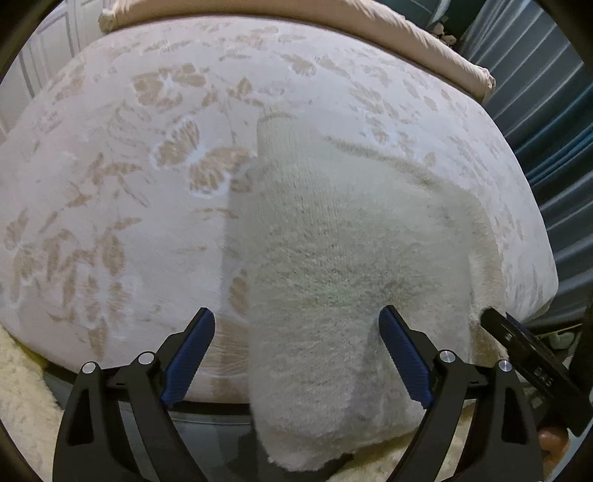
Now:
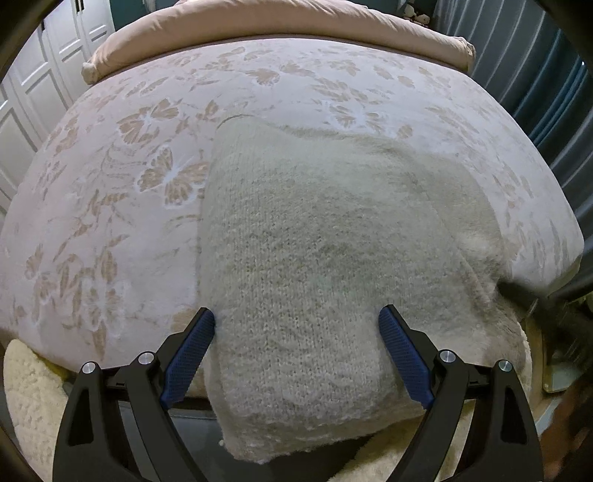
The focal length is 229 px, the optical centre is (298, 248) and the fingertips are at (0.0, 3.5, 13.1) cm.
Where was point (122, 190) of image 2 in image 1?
[133, 161]
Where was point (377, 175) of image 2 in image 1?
[419, 207]
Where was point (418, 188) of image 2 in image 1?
[449, 223]
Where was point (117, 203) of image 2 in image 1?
[127, 176]
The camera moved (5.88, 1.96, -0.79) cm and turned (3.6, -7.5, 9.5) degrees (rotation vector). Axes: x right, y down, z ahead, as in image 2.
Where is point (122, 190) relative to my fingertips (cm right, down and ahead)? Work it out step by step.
In image 1: (133, 161)
Lens distortion: too large to triangulate
Depth by eye ~ 21.1 cm
Right of the camera ~ -21.4 cm
Down from the camera ~ -7.0 cm
Offset = (right, down, depth) - fingertips = (-21.4, -7.0, 21.1) - (0.0, 3.5, 13.1) = (-21.4, -10.5, 8.0) cm
Between the fingers? no
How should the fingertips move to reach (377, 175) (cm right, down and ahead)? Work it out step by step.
In image 1: (419, 207)
Lens distortion: too large to triangulate
Depth by eye ~ 15.8 cm
Right of the camera ~ 5.9 cm
Down from the camera ~ -5.4 cm
Offset = (right, down, depth) - fingertips = (5.9, -5.4, 15.8) - (0.0, 3.5, 13.1) = (5.9, -8.9, 2.7) cm
Between the fingers? no
